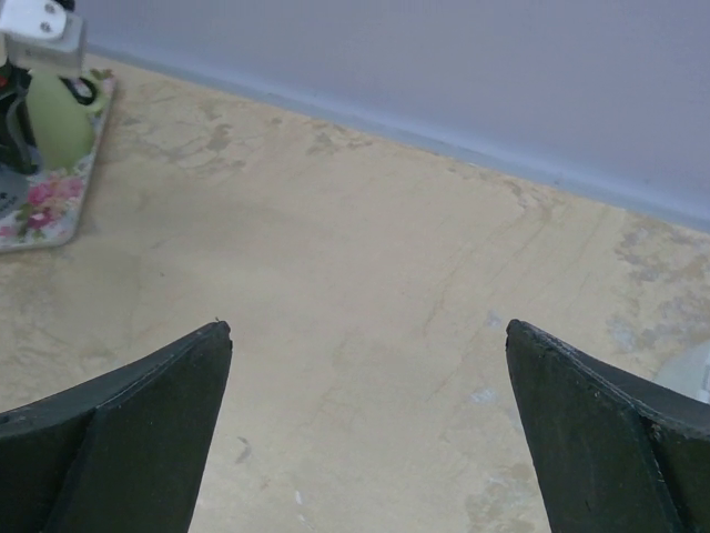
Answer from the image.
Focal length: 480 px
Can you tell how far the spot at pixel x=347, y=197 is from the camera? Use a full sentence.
The spot at pixel x=347, y=197 is at a depth of 20.2 inches.

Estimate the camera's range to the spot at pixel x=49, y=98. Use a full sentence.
The distance from the camera to the spot at pixel x=49, y=98 is 20.1 inches.

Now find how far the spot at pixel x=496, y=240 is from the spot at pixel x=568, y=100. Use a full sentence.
The Euclidean distance from the spot at pixel x=568, y=100 to the spot at pixel x=496, y=240 measures 6.0 inches.

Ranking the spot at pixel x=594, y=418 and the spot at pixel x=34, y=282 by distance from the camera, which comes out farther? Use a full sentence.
Of the spot at pixel x=594, y=418 and the spot at pixel x=34, y=282, the one farther from the camera is the spot at pixel x=34, y=282.

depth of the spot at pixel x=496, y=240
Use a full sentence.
The depth of the spot at pixel x=496, y=240 is 18.4 inches.

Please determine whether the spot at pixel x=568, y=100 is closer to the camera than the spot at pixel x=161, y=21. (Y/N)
Y.

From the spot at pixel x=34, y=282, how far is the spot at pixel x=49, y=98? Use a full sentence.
The spot at pixel x=49, y=98 lies at a distance from the spot at pixel x=34, y=282 of about 7.7 inches.

